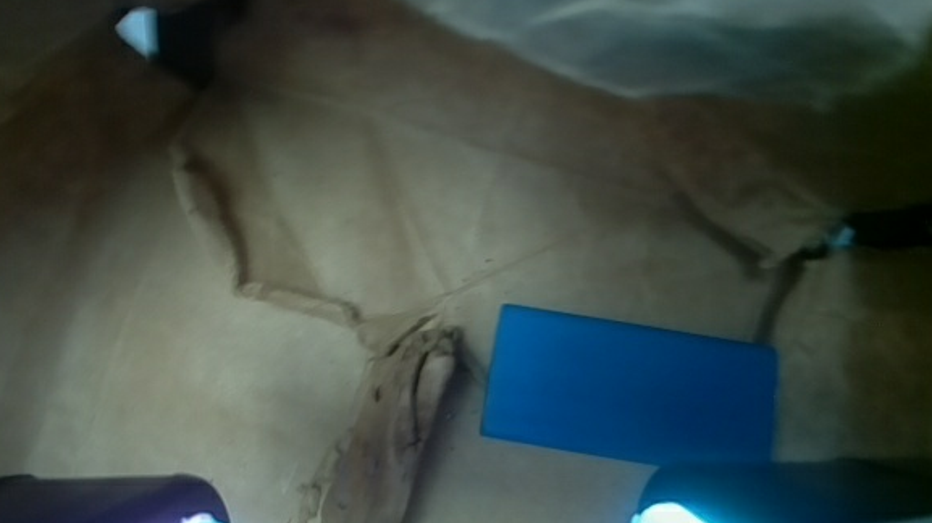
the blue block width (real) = 2.8 centimetres
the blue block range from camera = 11.1 centimetres
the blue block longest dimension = 6.0 centimetres
